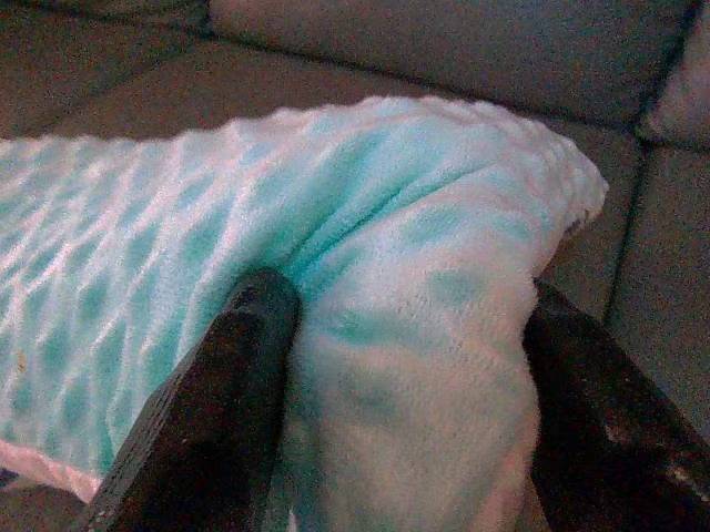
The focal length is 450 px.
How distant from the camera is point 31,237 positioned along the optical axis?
0.152 metres

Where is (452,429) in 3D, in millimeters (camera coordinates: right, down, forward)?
(14, 23, 62)

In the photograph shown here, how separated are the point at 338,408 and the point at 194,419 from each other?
2.2cm

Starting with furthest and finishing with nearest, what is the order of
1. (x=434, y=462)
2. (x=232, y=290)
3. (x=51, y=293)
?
1. (x=51, y=293)
2. (x=232, y=290)
3. (x=434, y=462)

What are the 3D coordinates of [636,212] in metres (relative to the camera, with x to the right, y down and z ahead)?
(0.201, -0.035, 0.319)

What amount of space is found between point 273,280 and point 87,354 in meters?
0.060

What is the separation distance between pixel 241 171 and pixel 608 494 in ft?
0.336

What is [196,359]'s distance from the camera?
6.9cm

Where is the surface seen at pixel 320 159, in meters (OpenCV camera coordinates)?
(-0.008, -0.025, 0.109)

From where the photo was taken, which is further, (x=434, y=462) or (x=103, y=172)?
(x=103, y=172)

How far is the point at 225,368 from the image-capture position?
0.066 m

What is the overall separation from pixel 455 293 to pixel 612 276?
0.259 meters

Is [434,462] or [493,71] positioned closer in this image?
[434,462]

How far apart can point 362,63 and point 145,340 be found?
45.0cm

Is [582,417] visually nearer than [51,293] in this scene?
Yes

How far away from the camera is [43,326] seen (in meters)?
0.126

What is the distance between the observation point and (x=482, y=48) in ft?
1.402

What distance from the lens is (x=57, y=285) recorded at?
13.0cm

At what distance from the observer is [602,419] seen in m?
0.060

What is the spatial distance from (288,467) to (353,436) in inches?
0.60

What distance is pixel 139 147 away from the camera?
0.584 ft

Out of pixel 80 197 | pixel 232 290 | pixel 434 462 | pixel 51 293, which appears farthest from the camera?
pixel 80 197

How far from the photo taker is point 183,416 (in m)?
0.061
